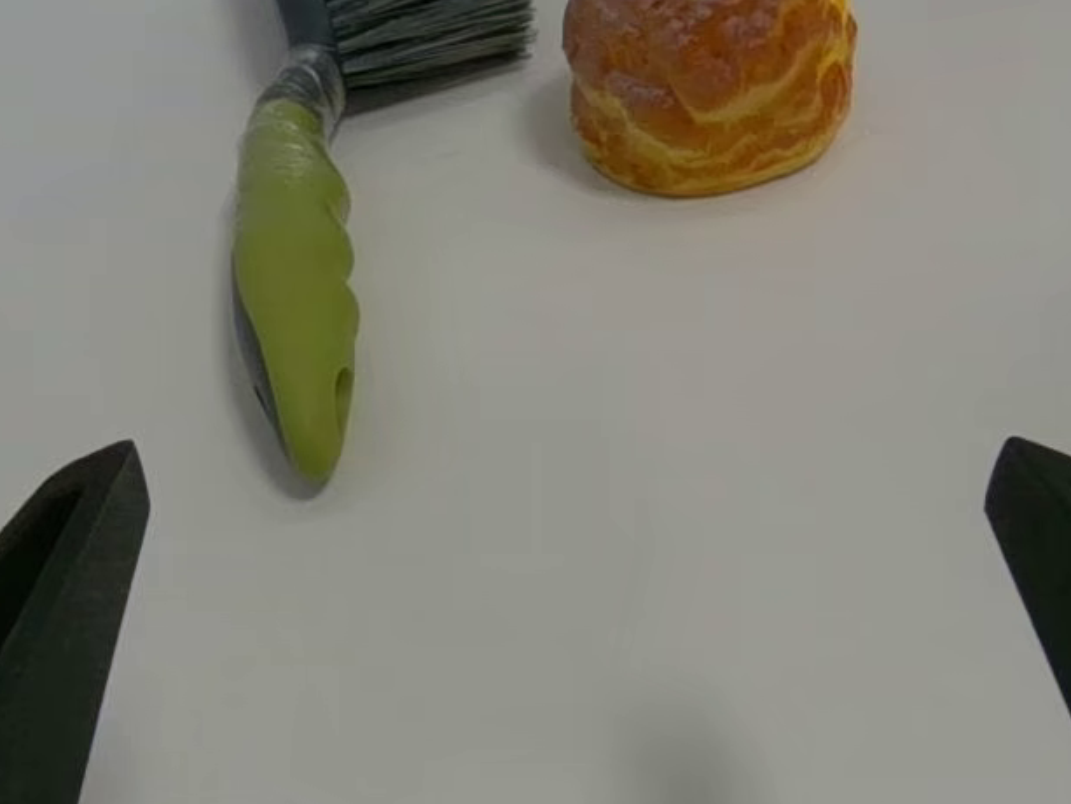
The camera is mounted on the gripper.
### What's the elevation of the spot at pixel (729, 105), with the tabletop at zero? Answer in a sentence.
It's 27 millimeters up.

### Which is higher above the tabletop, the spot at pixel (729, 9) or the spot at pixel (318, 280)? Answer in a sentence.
The spot at pixel (729, 9) is higher.

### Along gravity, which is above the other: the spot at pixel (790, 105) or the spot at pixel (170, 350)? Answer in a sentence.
The spot at pixel (790, 105) is higher.

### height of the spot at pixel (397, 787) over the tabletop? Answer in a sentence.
Its height is 0 millimeters.

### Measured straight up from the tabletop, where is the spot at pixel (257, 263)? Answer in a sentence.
Its height is 30 millimeters.

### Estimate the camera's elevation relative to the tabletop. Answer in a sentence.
The camera is at 175 millimeters.

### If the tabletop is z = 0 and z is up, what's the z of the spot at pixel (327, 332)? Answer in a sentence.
It's 23 millimeters up.

